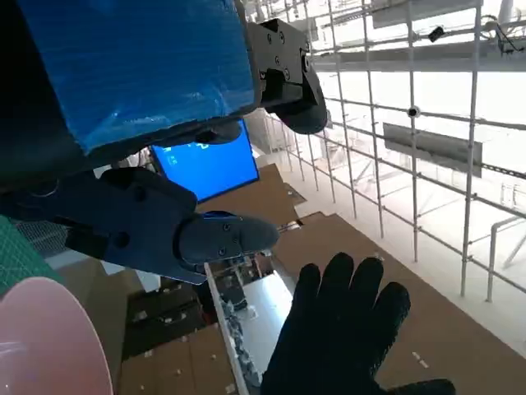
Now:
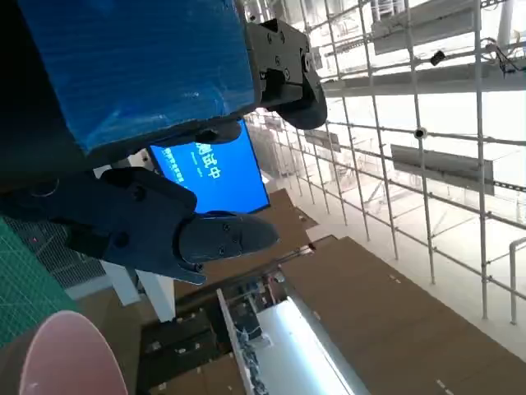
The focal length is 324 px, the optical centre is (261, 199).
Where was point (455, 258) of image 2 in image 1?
[439, 238]
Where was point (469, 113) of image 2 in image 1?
[464, 93]
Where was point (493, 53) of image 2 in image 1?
[493, 31]
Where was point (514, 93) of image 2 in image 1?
[510, 74]
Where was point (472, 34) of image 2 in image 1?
[473, 10]
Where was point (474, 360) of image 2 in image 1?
[449, 334]
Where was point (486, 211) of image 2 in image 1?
[472, 192]
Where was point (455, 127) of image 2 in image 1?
[449, 108]
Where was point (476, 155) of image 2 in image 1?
[466, 137]
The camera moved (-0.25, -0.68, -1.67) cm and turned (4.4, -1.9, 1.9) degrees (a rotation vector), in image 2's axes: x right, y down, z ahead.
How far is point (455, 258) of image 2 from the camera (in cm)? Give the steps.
Same point in image 1: (439, 238)
Lens distortion: small
With the camera's turn undone = (439, 238) rotated by (-4.4, 1.9, -1.9) degrees = (457, 258)
Shift in x = 457 - 455 = 2 px, too small to triangulate
Estimated depth ≈ 295.9 cm
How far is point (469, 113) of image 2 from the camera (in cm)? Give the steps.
Same point in image 1: (464, 93)
Lens distortion: small
With the camera's turn undone = (464, 93) rotated by (-4.4, 1.9, -1.9) degrees = (471, 111)
Shift in x = 471 - 469 = 2 px, too small to triangulate
Estimated depth ≈ 255.9 cm
